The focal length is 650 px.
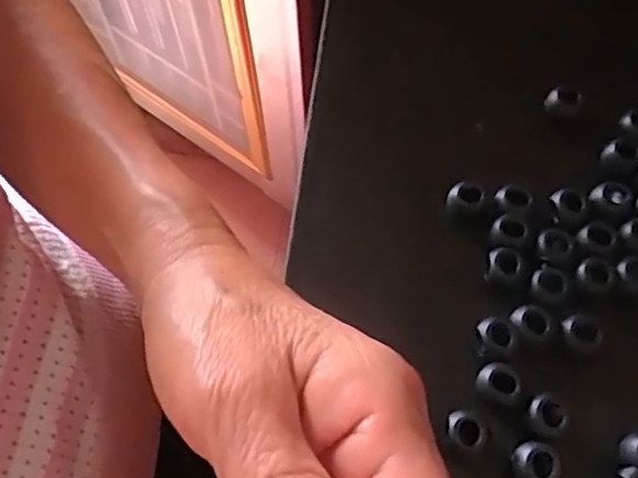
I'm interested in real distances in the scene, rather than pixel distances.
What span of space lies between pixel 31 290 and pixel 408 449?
207 mm

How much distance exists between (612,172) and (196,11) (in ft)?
1.892

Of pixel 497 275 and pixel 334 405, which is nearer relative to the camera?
pixel 334 405

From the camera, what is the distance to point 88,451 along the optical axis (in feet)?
0.955

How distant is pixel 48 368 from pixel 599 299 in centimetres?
22.9

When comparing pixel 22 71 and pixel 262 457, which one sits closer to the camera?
pixel 262 457

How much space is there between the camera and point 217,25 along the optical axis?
715 millimetres

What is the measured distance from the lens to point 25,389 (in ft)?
0.916

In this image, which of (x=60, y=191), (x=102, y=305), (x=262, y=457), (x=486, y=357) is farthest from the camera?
(x=102, y=305)

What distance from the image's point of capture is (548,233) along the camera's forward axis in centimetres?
24.1

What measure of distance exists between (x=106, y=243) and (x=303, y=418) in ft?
0.365

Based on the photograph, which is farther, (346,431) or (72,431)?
(72,431)

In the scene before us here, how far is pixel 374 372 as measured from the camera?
15.9 cm

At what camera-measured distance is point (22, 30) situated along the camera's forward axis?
0.868ft

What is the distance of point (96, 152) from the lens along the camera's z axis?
0.234m

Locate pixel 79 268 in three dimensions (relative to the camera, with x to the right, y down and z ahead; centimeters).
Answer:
(-12.8, 1.6, 34.6)

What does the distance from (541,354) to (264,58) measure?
54.6cm

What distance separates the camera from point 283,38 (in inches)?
25.60

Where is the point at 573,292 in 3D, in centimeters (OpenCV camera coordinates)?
(9.1, 1.9, 23.5)

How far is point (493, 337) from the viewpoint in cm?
22.6

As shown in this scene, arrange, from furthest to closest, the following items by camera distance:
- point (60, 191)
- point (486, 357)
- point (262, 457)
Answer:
point (60, 191) > point (486, 357) > point (262, 457)

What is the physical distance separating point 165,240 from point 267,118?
607mm

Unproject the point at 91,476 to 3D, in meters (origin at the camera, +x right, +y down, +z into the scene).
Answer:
(-0.102, 0.107, 0.291)
